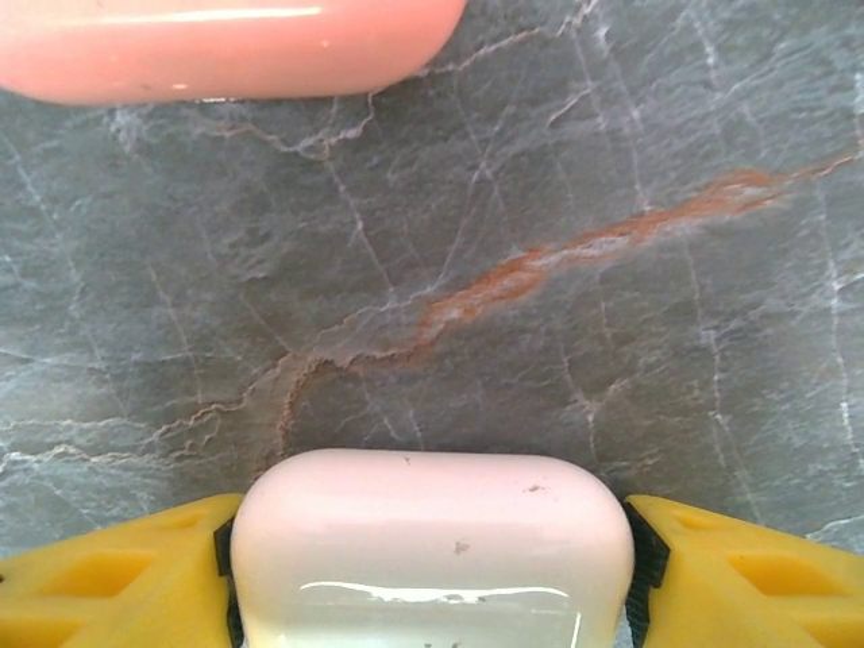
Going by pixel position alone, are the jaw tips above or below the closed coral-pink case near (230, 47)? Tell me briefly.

In the 2D image, the jaw tips are below the closed coral-pink case near (230, 47).

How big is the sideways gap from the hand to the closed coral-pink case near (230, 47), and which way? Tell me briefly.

Looks like 2.1 centimetres left.

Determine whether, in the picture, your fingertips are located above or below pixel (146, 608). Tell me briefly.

The fingertips appear above pixel (146, 608) in the picture.

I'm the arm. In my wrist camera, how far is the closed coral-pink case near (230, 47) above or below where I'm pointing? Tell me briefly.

It's 7.4 centimetres up.

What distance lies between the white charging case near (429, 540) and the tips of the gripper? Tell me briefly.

Around 2.3 centimetres, I'd say.

